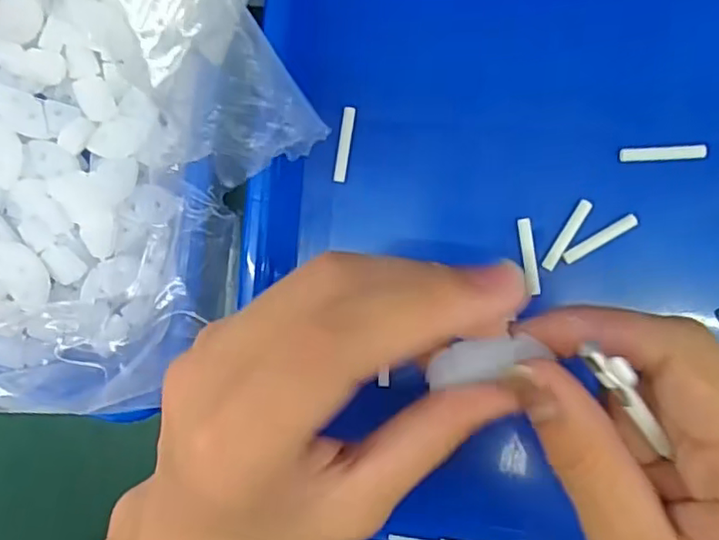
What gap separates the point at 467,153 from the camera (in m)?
0.285

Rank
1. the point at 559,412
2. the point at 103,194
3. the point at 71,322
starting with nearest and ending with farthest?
1. the point at 559,412
2. the point at 71,322
3. the point at 103,194

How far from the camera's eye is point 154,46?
0.188 meters

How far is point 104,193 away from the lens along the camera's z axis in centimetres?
27.6

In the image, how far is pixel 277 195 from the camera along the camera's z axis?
26.9 centimetres

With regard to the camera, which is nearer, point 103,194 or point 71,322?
point 71,322

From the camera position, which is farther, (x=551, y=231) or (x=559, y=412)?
(x=551, y=231)

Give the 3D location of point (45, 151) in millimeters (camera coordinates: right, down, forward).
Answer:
(-146, -55, 283)

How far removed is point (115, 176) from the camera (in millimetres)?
276

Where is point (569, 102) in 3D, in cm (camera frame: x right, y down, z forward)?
(9.3, -7.4, 27.7)

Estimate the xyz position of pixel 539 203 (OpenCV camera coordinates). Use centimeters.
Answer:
(7.9, -2.9, 27.6)

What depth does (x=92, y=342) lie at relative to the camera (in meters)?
0.255

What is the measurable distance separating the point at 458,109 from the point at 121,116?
0.152 meters

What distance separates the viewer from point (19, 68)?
27.6 centimetres

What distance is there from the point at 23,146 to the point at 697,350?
0.930 ft

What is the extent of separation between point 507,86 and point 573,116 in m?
0.032

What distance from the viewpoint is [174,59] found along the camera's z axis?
0.190m

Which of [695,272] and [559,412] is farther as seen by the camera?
[695,272]

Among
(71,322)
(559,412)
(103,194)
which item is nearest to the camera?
(559,412)

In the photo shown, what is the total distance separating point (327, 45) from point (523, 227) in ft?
0.390

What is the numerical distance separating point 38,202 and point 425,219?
18.0 cm

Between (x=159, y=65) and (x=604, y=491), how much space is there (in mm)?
177

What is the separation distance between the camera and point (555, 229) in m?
0.274
